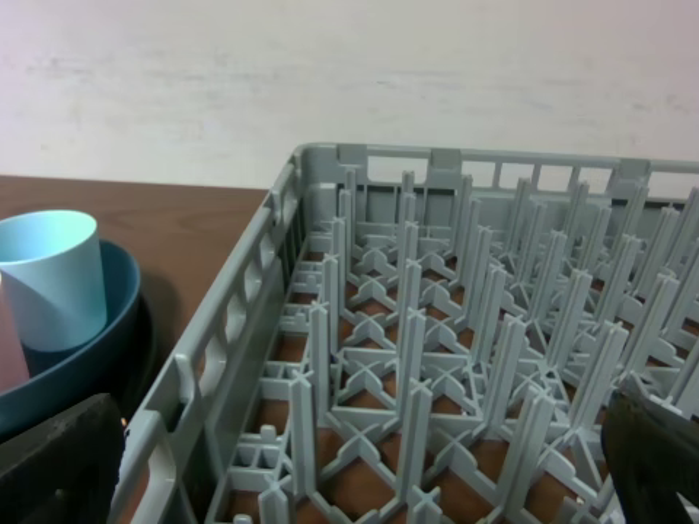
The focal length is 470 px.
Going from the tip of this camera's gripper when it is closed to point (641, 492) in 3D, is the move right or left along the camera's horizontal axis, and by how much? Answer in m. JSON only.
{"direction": "right", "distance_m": 0.047}

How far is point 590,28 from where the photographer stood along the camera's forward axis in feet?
1.61

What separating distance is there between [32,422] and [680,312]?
0.44m

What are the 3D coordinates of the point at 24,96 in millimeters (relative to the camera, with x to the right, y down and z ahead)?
(-406, -207, 595)

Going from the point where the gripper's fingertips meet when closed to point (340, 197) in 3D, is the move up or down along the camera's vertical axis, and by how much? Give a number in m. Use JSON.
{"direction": "up", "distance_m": 0.096}

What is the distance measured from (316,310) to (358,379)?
2.52 inches

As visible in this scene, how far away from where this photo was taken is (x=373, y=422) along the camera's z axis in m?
0.28

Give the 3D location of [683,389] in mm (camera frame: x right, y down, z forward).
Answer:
(210, 80, 289)

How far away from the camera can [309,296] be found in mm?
410

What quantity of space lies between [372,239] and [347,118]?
0.600ft

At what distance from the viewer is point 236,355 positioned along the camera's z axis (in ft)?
0.89

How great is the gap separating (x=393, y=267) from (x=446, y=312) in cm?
6.7

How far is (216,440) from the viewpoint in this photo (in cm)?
24.0

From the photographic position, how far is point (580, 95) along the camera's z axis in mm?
525

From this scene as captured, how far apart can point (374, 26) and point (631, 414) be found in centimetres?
51.9

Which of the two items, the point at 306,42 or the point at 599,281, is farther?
the point at 306,42

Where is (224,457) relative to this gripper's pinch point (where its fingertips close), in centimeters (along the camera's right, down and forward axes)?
(-6.8, 6.9, 15.6)

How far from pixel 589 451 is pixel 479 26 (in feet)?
1.42

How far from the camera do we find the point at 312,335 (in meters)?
0.28

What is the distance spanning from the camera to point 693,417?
0.986ft

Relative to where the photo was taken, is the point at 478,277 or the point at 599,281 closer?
the point at 478,277

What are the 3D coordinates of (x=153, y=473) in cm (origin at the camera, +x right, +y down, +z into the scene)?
(-8.0, 8.6, 19.4)

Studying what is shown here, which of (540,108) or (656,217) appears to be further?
(540,108)

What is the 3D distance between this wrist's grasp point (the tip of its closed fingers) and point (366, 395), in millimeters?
218

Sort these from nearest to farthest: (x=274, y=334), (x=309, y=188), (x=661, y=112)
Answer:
(x=274, y=334)
(x=309, y=188)
(x=661, y=112)

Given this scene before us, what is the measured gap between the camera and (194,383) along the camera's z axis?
0.707 feet

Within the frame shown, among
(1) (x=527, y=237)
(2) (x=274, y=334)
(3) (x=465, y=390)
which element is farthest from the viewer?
(1) (x=527, y=237)
